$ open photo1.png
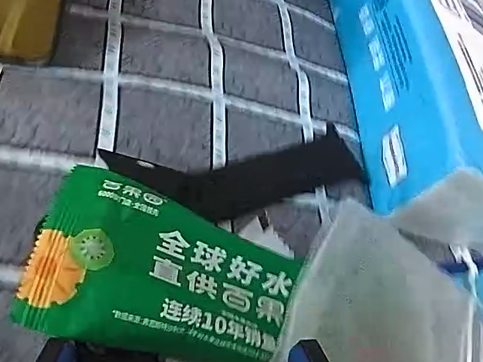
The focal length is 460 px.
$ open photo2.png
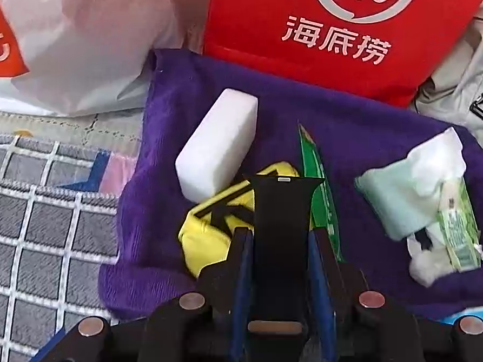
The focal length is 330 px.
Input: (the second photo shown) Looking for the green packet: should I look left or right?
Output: Right
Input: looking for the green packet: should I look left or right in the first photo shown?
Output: Left
